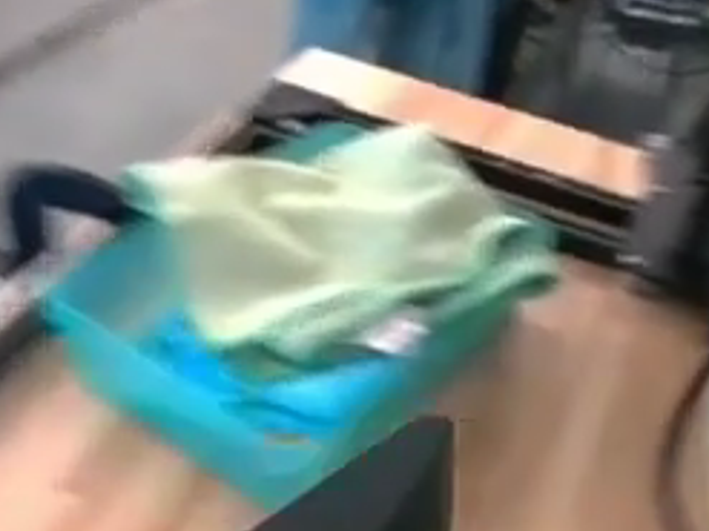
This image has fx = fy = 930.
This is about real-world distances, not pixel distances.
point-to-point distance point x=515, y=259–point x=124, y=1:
275.0 cm
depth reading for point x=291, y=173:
61.7 cm
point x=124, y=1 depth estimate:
307.4 cm
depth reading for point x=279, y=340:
51.2 cm
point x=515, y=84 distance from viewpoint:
253.7 cm
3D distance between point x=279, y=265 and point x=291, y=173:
8.4 cm
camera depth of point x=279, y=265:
55.7 cm
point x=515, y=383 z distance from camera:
58.8 cm
